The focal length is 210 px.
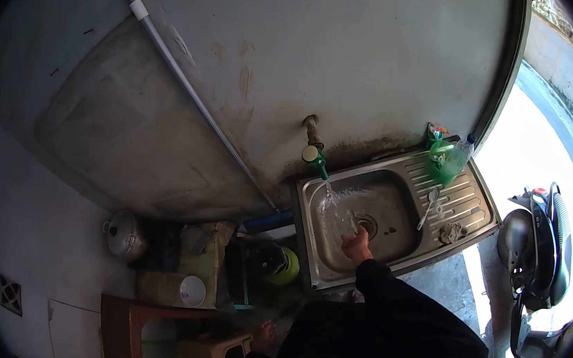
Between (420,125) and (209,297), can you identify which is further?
(209,297)

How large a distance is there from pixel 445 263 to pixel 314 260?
1.108m

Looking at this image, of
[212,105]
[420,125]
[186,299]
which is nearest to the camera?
[212,105]

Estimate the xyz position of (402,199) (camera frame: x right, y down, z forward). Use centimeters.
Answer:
(45.2, 8.1, 74.3)

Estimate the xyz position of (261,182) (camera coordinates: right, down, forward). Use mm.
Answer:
(-94, 13, 808)

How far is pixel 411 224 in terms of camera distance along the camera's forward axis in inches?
26.87

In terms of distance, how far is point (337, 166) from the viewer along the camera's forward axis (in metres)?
0.782

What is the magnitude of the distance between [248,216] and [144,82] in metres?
0.791

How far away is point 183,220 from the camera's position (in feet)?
3.316

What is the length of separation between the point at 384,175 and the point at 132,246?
121.4cm

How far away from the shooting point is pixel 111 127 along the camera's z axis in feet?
1.602

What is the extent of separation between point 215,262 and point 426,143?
111.6 centimetres

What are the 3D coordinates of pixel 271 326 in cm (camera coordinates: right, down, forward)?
(-5.0, 50.3, 59.6)

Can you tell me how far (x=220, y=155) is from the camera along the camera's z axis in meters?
0.651

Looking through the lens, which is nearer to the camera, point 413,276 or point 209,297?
point 209,297

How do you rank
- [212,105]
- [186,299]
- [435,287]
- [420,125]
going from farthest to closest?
[435,287] → [186,299] → [420,125] → [212,105]

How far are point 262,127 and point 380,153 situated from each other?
44.8 centimetres

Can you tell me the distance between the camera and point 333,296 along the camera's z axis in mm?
1208

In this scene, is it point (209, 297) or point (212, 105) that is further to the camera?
point (209, 297)

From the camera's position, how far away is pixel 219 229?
42.08 inches

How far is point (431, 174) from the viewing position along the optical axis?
639 mm

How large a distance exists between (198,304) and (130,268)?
0.469 metres

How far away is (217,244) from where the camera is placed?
103.0 cm
